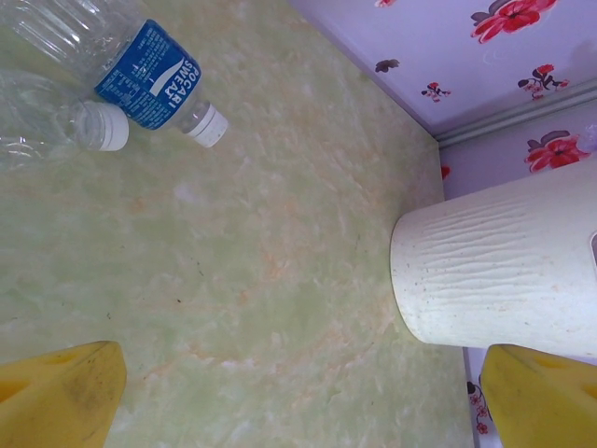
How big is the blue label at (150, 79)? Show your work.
Real span ≈ 5.9 cm
Opposite edges: (126, 112), (178, 45)
Apparent span = √((178 - 126)² + (112 - 45)²) = 85 px
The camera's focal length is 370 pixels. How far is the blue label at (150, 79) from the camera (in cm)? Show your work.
Depth = focal length · real span / apparent span = 370 · 5.9 / 85 = 25.7 cm
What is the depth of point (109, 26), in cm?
23.5
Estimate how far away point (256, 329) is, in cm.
33.8
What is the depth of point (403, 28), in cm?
56.2
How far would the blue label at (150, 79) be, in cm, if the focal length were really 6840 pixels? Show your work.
Depth = focal length · real span / apparent span = 6840 · 5.9 / 85 = 474.8 cm
